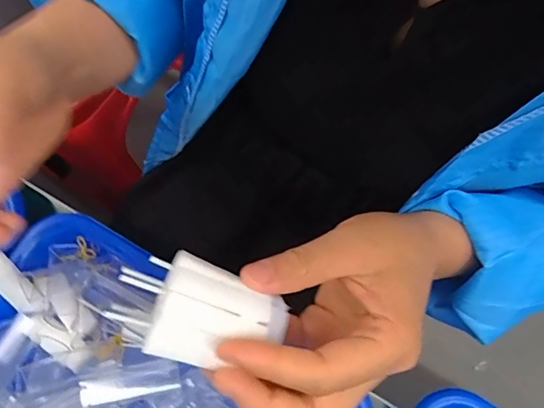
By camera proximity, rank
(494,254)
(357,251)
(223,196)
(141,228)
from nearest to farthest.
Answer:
(357,251), (494,254), (223,196), (141,228)

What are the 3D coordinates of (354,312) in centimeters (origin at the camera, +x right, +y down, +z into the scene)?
(4.2, 5.5, 22.5)

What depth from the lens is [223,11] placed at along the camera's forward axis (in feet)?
0.854

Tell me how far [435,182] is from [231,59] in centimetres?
14.3

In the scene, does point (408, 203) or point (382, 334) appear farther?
point (408, 203)

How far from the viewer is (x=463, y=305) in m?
0.269

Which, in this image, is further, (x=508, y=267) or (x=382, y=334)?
(x=508, y=267)

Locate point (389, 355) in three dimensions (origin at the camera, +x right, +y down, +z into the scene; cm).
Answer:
(4.9, 6.3, 18.5)

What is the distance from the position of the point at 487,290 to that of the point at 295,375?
142mm

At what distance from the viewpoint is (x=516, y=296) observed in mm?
263

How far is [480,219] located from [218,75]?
18.2 centimetres

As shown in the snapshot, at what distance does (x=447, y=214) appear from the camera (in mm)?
258

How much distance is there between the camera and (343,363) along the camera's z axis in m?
0.179

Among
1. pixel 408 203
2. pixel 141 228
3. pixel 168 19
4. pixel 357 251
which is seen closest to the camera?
pixel 357 251

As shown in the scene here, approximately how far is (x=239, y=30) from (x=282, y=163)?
5.67 inches

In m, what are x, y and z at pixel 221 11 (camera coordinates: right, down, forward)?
(-0.030, -0.113, 0.261)

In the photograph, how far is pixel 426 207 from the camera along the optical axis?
26.8 cm

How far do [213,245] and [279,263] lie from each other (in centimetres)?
18.0

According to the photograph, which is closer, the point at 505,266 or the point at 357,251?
the point at 357,251

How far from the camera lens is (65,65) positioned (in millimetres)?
246

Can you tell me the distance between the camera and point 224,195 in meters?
0.394

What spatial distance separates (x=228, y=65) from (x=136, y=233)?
0.236 metres

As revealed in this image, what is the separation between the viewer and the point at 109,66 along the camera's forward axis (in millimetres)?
285
